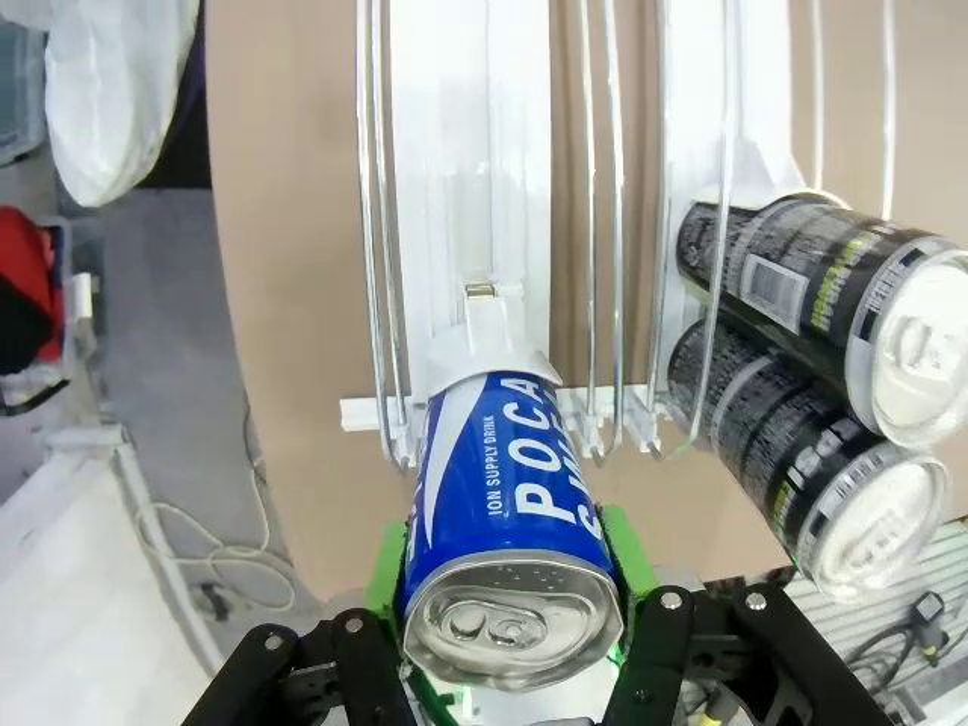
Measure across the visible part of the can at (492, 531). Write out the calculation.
Physical size ≈ 4.4 cm
Endpoints: (409, 531), (602, 531)
Size in pixels = 602 - 409 = 193 px
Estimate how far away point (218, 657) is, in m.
1.549
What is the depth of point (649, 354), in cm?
25.5
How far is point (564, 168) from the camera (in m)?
0.223
